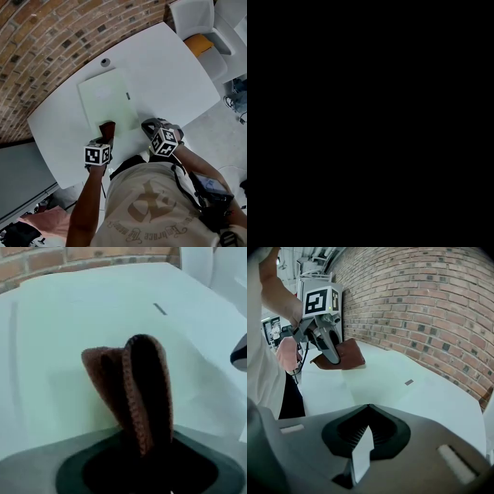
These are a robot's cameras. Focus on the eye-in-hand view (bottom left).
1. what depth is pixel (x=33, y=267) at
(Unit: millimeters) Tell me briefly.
Seen from the camera, pixel (x=33, y=267) lies at a depth of 309 mm.
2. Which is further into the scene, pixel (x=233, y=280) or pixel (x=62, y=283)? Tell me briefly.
Ranking pixel (x=233, y=280) and pixel (x=62, y=283) by depth, the farther comes out as pixel (x=233, y=280).
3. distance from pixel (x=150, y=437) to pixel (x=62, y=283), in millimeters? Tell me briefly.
Pixel (x=150, y=437) and pixel (x=62, y=283) are 290 mm apart.
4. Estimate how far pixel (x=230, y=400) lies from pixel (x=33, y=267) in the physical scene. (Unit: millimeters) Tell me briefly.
The distance of pixel (x=33, y=267) from pixel (x=230, y=400) is about 583 mm.
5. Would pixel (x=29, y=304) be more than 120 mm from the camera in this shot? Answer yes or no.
Yes
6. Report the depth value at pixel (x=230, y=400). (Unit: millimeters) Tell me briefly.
Pixel (x=230, y=400) has a depth from the camera of 220 mm.
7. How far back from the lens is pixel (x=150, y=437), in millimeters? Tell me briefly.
In camera coordinates, pixel (x=150, y=437) has a depth of 82 mm.
